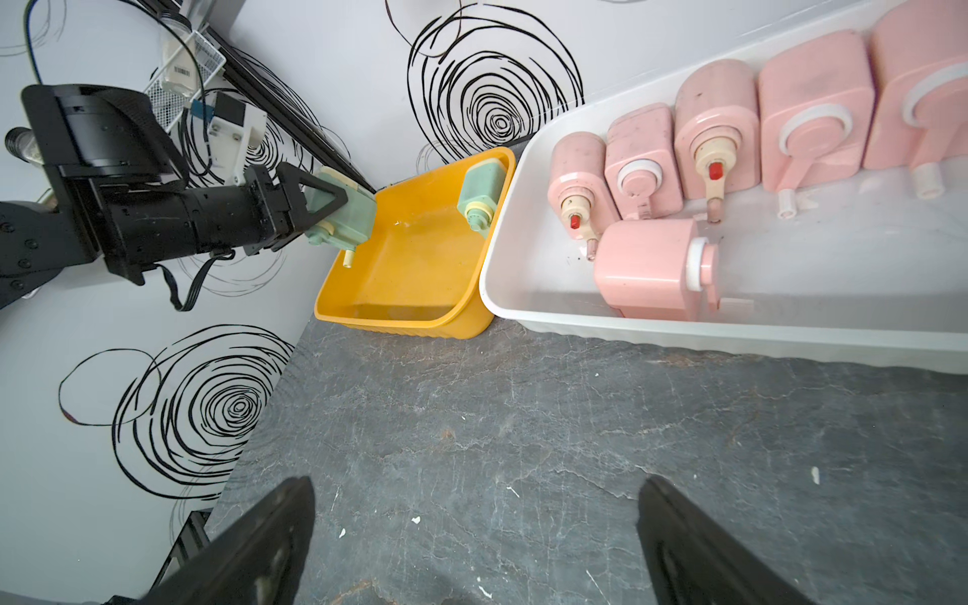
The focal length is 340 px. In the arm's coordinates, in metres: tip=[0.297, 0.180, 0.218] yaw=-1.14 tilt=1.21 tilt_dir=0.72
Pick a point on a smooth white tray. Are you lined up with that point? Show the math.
Smooth white tray: at (845, 284)
Where the gripper would land, going straight down: (658, 543)
Gap right in the image ~ 0.161 m
Gap up in the image ~ 0.132 m
Image right, in the arm's axes = (cos(yaw), sin(yaw)) = (cos(-1.14), sin(-1.14)) = (0.418, -0.909)
Image up, in the arm's axes = (-sin(yaw), cos(yaw)) = (0.909, 0.418)
Move = gap right * image right + gap up * image up = 0.161 * (0.418, -0.909) + 0.132 * (0.909, 0.418) = (0.187, -0.091) m
Target = tip + move = (0.297, 0.180) + (0.187, -0.091) = (0.484, 0.089) m
Distance to move = sqrt(0.187**2 + (-0.091)**2) = 0.208 m
Lined up (within 0.02 m)? 0.208 >= 0.02, so no
